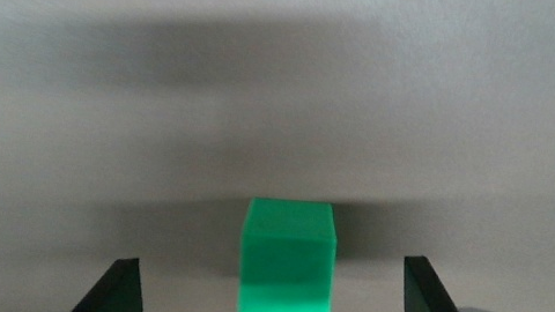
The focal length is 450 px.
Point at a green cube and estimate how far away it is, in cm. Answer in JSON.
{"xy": [287, 270], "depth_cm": 16.3}
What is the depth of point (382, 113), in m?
0.184
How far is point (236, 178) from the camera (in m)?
0.190
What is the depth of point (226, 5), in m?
0.177
